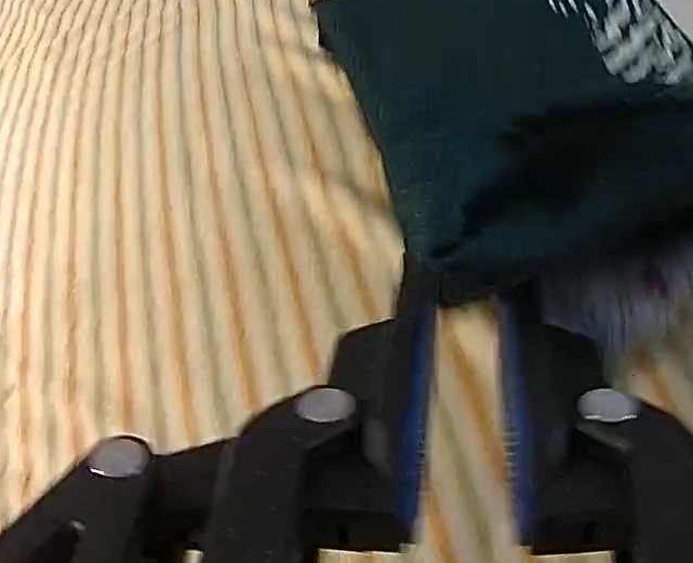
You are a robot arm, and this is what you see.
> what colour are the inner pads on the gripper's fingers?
blue
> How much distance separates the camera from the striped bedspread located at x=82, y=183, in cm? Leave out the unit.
22.9
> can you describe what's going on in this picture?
a black two-fingered gripper is reaching over a striped fabric surface. its tips are at the edge of a dark piece of cloth, which has some white markings near the top right. part of the picture is a bit blurry.
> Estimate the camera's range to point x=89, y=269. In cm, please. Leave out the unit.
20.4
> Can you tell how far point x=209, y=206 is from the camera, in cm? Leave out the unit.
21.2
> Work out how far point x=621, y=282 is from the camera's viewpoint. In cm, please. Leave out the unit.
15.3
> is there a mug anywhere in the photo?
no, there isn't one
